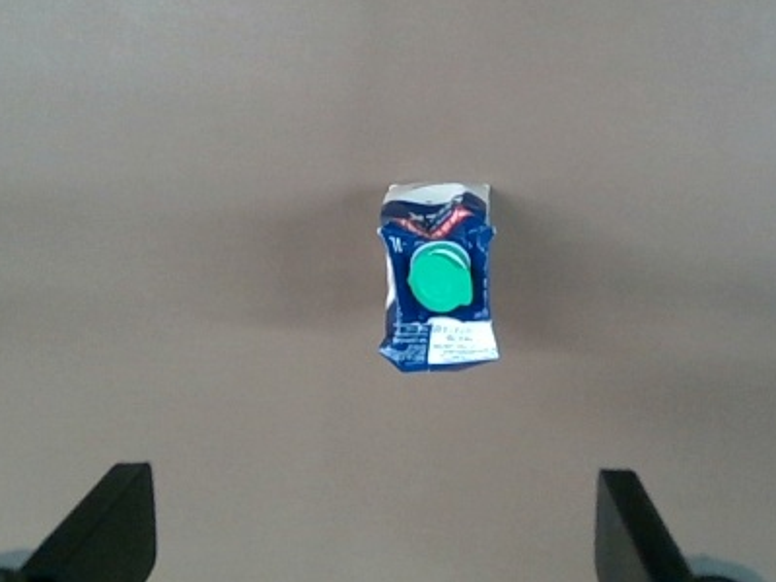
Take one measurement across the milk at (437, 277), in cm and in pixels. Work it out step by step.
True span ≈ 5.4 cm
Endpoints: (388, 277), (489, 277)
Span in pixels = 489 − 388 = 101 px
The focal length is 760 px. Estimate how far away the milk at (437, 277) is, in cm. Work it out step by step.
Depth = focal length × true span ÷ span in pixels = 760 × 5.4 ÷ 101 = 40.6 cm
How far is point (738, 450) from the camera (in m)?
0.593
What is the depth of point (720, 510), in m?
0.602
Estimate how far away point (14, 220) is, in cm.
57.8
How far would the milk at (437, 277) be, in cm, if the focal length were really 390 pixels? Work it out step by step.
Depth = focal length × true span ÷ span in pixels = 390 × 5.4 ÷ 101 = 20.9 cm
